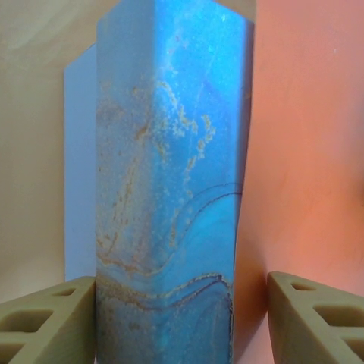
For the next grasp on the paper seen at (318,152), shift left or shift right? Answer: I'm going with right.
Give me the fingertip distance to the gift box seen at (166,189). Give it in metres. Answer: 0.045 metres from the fingertips.
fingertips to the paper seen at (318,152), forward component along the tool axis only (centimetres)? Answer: 3.2 centimetres.
